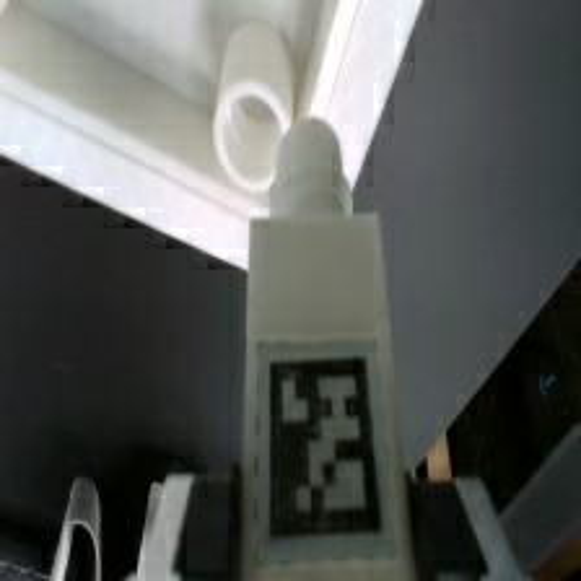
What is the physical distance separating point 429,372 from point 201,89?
7.56 inches

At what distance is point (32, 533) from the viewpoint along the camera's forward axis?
45.0 centimetres

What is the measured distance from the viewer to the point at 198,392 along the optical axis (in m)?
0.316

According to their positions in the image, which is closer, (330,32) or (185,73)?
(330,32)

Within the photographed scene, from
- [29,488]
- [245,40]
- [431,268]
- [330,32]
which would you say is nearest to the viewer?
[330,32]

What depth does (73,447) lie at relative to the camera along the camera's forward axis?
361 millimetres

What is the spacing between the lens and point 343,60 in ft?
0.515

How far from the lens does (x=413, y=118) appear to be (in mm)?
202

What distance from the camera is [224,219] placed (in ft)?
0.644

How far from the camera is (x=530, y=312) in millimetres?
262

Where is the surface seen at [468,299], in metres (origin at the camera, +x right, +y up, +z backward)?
(0.109, -0.005, -0.258)

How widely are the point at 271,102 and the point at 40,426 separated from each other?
0.295 metres

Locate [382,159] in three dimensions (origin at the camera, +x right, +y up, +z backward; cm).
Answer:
(4.6, 3.7, -21.3)

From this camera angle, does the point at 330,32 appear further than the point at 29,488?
No

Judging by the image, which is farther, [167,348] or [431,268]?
[167,348]

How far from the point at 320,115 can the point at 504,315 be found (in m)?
0.164

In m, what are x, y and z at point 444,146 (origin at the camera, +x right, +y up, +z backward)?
(0.076, 0.040, -0.209)

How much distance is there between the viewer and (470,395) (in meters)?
0.304

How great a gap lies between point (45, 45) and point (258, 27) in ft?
0.306

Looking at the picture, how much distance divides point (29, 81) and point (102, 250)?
0.087 metres

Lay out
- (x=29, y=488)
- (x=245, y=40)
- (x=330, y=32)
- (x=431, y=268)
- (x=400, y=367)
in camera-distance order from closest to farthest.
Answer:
(x=330, y=32)
(x=245, y=40)
(x=431, y=268)
(x=400, y=367)
(x=29, y=488)

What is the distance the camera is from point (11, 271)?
26.3cm

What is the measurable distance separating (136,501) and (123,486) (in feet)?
0.064
